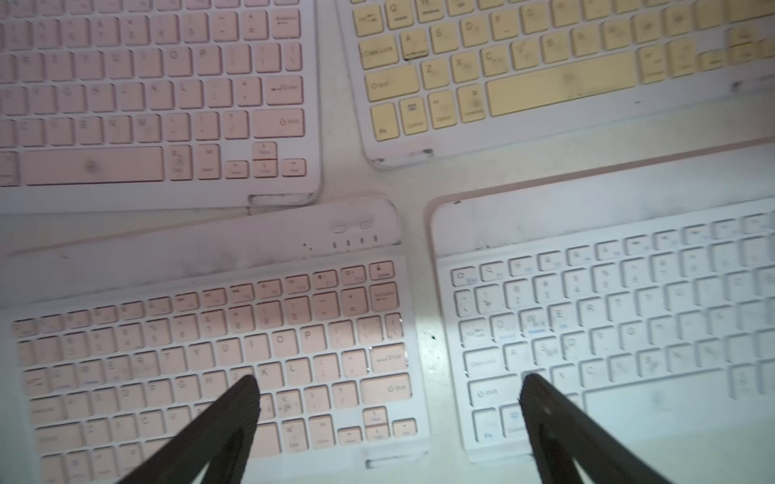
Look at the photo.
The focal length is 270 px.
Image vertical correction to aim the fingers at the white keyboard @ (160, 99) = Up
